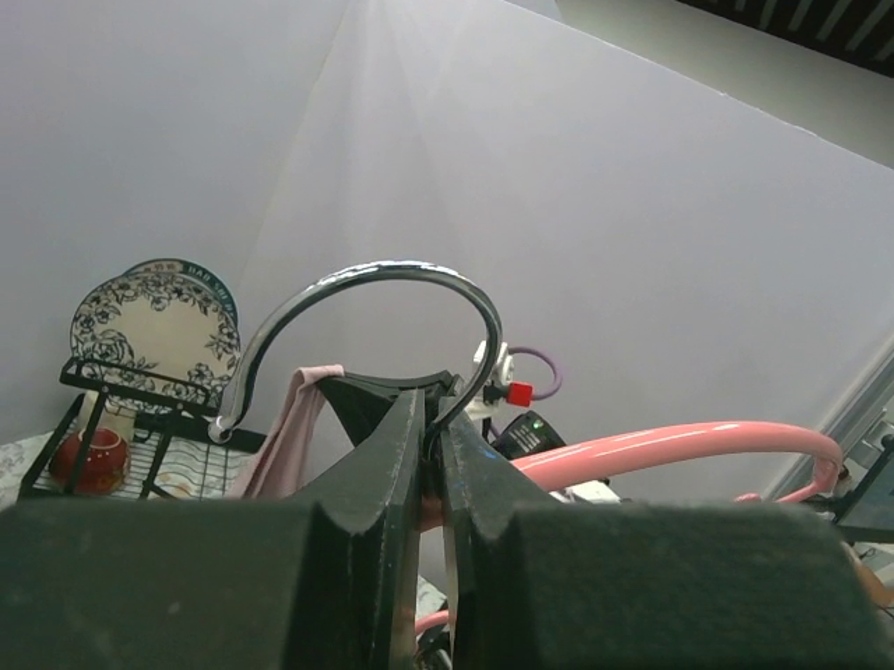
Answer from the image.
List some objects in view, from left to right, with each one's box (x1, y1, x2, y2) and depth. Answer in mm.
- black dish rack: [18, 357, 265, 500]; 1025 mm
- red mug: [50, 427, 130, 494]; 833 mm
- floral plate: [70, 271, 240, 412]; 761 mm
- floral plate: [124, 258, 239, 325]; 875 mm
- pink cloth: [226, 366, 344, 498]; 498 mm

